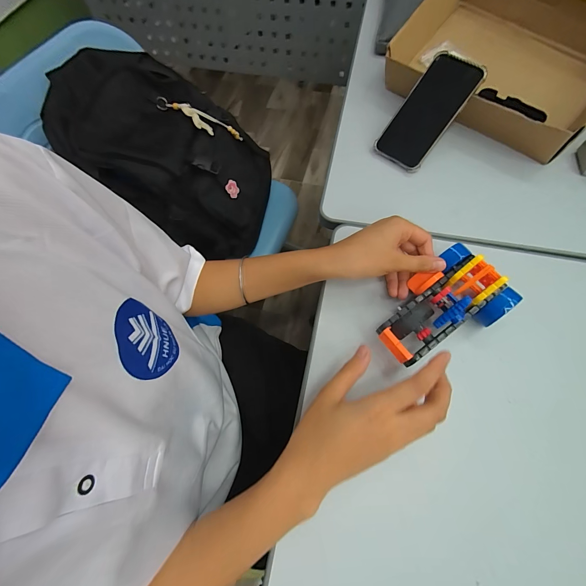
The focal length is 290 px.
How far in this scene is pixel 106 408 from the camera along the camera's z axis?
8.11 inches

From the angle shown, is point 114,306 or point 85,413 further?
point 114,306

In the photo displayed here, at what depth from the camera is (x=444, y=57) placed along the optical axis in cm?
42.4

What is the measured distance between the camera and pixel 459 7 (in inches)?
20.75

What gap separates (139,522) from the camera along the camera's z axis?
22.8cm

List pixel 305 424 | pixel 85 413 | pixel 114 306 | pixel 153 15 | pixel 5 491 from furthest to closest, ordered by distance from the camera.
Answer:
1. pixel 153 15
2. pixel 305 424
3. pixel 114 306
4. pixel 85 413
5. pixel 5 491

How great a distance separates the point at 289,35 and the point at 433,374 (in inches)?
48.21

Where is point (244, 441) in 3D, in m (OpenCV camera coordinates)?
(-0.067, 0.208, 0.416)

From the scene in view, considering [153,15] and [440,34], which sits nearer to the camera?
[440,34]

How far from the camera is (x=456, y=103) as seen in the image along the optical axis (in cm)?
41.5

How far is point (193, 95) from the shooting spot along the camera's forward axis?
61.3 cm

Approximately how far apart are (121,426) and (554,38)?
2.638ft

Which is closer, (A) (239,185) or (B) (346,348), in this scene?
(B) (346,348)

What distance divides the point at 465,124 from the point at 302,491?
54.4 centimetres

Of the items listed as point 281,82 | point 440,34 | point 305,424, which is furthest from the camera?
point 281,82

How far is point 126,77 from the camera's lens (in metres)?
0.581

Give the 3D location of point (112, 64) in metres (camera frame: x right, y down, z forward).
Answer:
(-0.346, -0.440, 0.573)

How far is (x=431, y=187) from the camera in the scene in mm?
479

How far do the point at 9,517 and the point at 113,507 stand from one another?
0.070 meters

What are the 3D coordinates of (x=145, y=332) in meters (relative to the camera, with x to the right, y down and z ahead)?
(-0.118, 0.032, 0.242)

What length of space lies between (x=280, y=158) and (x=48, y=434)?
137.0 cm

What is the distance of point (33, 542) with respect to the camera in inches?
6.52

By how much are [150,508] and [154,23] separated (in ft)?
4.729
